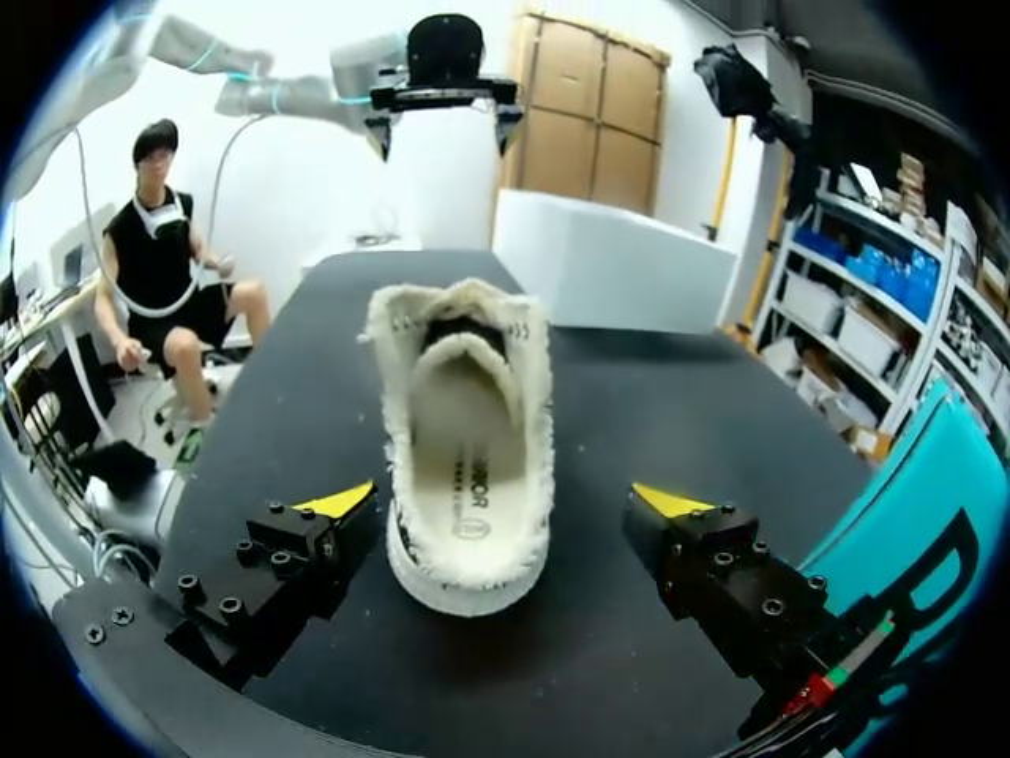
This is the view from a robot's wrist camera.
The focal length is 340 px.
Input: What's the shoe at 461,351's width (centimeters)? Roughly is fine.
Output: 7
Input: What depth does the camera see the shoe at 461,351 at (centimeters)? Roughly is fine.
Output: 16
